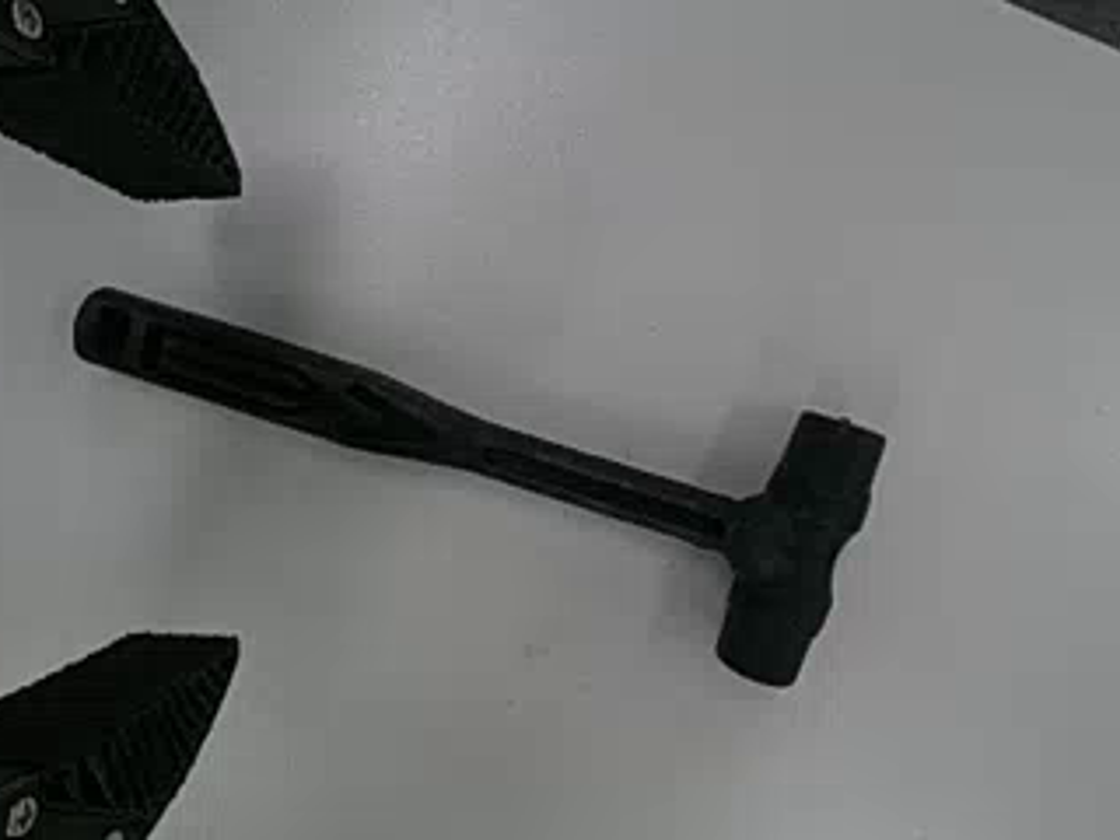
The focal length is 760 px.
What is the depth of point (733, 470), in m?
0.209
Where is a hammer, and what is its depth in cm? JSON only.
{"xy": [782, 533], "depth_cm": 19.0}
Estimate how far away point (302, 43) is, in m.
0.197
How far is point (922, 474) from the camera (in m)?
0.207
